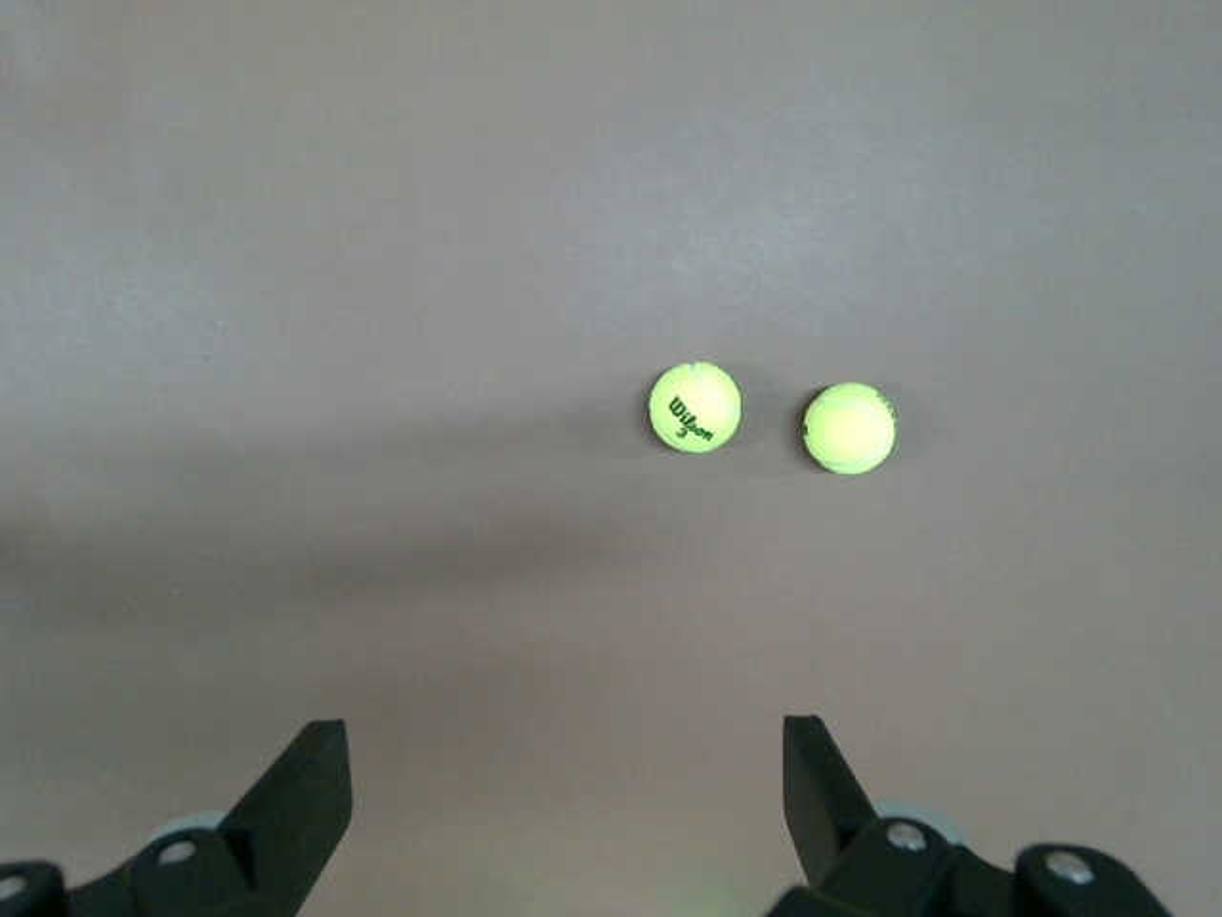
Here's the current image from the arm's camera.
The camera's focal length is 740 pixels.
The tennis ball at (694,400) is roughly 6.5 cm across.
